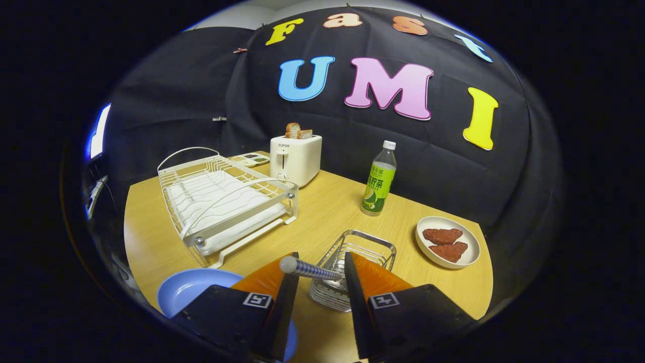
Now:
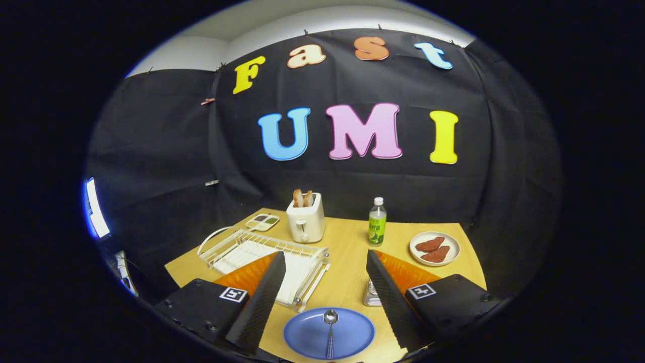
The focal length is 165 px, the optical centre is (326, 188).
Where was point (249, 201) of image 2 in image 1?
[250, 143]
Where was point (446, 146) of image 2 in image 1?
[482, 128]
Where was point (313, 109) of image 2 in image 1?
[338, 59]
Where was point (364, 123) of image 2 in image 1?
[391, 77]
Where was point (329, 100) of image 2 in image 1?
[358, 54]
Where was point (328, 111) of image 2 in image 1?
[354, 61]
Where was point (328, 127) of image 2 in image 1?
[350, 75]
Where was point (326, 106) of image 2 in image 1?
[353, 57]
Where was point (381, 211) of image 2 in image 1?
[390, 162]
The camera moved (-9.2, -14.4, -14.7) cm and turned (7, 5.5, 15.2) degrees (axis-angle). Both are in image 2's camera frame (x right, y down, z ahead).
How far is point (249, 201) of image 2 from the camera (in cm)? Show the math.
Same point in image 1: (250, 143)
Lens distortion: too large to triangulate
Depth by eye ≈ 102.1 cm
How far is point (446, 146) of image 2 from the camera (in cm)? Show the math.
Same point in image 1: (482, 128)
Lens distortion: too large to triangulate
Depth by eye ≈ 62.3 cm
